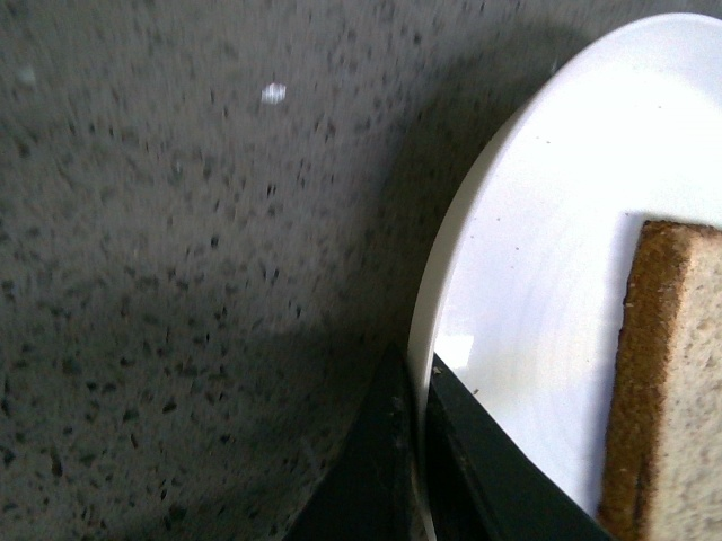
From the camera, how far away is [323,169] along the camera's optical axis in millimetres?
99

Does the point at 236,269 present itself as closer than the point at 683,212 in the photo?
Yes

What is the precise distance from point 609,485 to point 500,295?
0.072m

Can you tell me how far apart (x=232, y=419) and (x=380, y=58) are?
8.7 cm

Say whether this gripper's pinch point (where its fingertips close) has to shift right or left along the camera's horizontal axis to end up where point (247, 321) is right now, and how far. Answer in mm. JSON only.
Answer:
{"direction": "left", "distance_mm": 33}

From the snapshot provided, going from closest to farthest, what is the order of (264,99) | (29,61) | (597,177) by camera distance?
(29,61), (264,99), (597,177)

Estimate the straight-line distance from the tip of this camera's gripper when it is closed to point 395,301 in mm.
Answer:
15

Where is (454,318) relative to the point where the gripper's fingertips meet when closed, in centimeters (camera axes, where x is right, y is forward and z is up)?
(1.2, 0.7, 0.8)

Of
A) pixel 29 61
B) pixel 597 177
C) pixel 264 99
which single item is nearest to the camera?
pixel 29 61

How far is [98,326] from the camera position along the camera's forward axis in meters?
0.077

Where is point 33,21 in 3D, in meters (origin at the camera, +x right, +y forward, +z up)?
(-0.051, 0.070, 0.040)

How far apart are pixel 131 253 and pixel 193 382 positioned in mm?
27

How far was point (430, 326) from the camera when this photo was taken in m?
0.086

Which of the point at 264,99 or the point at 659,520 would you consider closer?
the point at 264,99

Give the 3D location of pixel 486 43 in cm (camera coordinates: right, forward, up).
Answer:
(3.5, 12.4, 6.5)

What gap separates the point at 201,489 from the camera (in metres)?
0.087

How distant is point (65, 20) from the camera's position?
7.2 cm

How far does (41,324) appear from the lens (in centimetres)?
7.2

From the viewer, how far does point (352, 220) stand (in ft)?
0.337

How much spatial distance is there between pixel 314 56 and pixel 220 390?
73 mm

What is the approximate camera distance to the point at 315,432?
10.0 cm

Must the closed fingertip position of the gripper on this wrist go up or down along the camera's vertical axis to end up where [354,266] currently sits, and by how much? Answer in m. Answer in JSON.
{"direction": "up", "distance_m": 0.021}

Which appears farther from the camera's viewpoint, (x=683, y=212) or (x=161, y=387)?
(x=683, y=212)

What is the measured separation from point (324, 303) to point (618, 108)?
0.107m

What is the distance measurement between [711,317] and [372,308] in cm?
11.3

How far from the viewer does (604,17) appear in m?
0.157

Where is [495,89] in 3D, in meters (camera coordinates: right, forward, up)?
(0.038, 0.127, 0.053)
